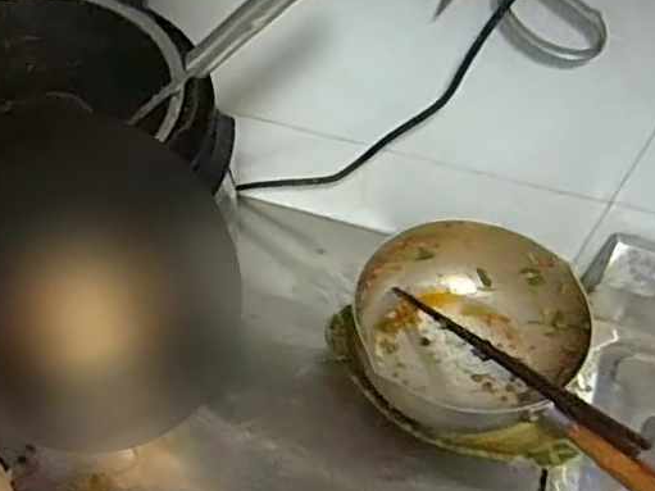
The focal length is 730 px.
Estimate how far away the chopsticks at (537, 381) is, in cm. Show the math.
Opposite edges: (392, 291), (646, 451)
Real span ≈ 25.4 cm
Span in the image = √((646 - 392)² + (451 - 291)²) = 300 px
Depth = focal length · real span / span in the image = 730 · 25.4 / 300 = 61.8 cm
